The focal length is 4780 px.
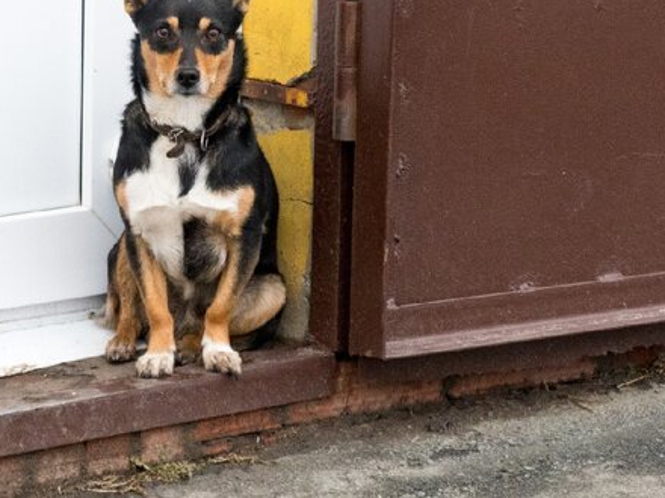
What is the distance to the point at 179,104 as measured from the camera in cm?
1041

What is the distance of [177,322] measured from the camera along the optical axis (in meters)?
11.0

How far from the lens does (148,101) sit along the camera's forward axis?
10.5 m

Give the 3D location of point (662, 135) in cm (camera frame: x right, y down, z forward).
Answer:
(79, -27, 1138)

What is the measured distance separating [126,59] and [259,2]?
343mm

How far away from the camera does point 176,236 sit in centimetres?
1064

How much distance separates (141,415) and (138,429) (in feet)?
0.15

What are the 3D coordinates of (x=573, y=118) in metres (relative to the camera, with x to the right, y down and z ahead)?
(0.56, -0.30, 11.08)

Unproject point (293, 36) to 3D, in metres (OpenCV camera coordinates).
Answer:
(-0.09, -0.48, 10.78)

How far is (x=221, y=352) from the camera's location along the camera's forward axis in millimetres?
10490

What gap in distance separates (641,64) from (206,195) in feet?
4.28

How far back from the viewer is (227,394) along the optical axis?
10445 mm

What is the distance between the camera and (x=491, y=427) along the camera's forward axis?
435 inches

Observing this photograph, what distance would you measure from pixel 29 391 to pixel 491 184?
1375mm

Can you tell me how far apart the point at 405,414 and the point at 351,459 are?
486mm

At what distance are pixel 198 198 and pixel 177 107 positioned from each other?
0.21m

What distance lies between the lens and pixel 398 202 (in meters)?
10.6

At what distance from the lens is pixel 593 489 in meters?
10.2
